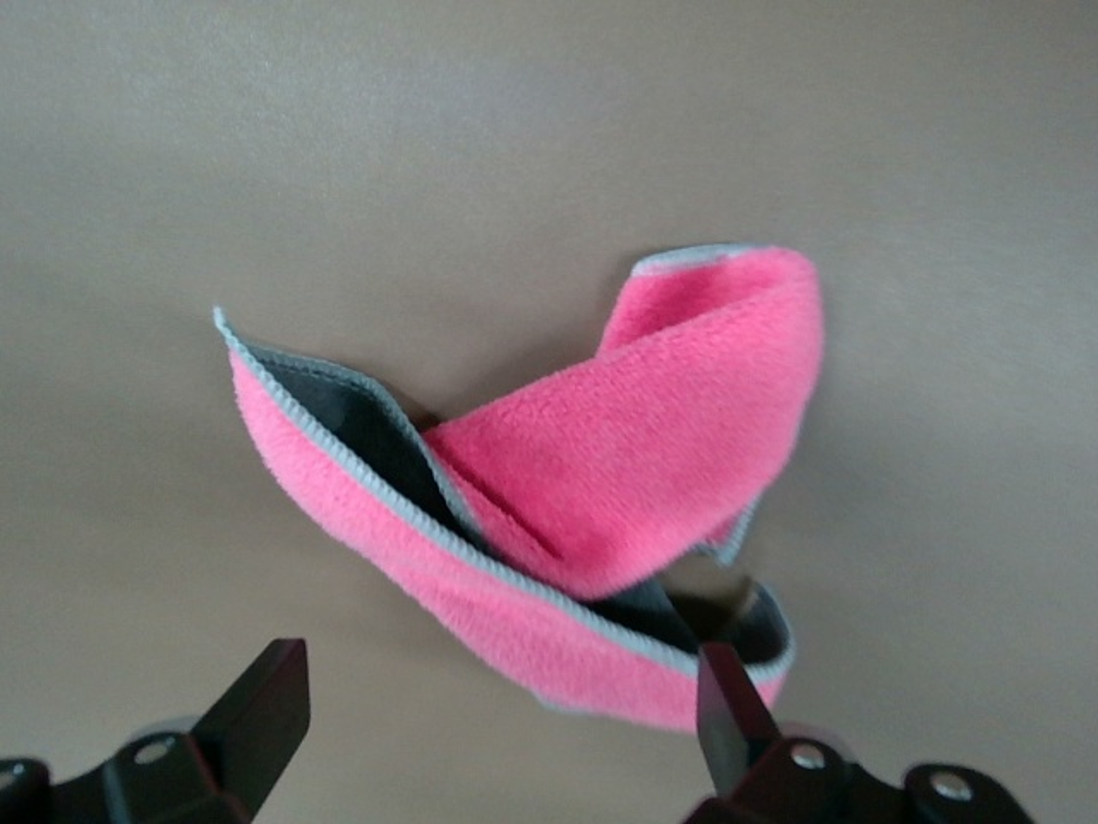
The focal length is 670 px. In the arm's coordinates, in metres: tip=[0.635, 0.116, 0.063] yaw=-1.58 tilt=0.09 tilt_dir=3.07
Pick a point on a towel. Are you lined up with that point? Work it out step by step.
Towel: pixel (532, 519)
Spot straight below the gripper: (513, 617)
Error right in the image ≈ 0.006 m
Error up in the image ≈ 0.023 m
Image right, in the arm's axes = (cos(yaw), sin(yaw)) = (cos(-1.58), sin(-1.58)) = (-0.009, -1.000)
Image up, in the arm's axes = (-sin(yaw), cos(yaw)) = (1.000, -0.009)
Move = error right × image right + error up × image up = 0.006 × (-0.009, -1.000) + 0.023 × (1.000, -0.009) = (0.023, -0.006) m
Goal = tip + move = (0.635, 0.116) + (0.023, -0.006) = (0.658, 0.110) m
Distance to move = √(0.023² + (-0.006)²) = 0.024 m
Lined up (within 0.02 m)? 0.024 ≥ 0.02, so no
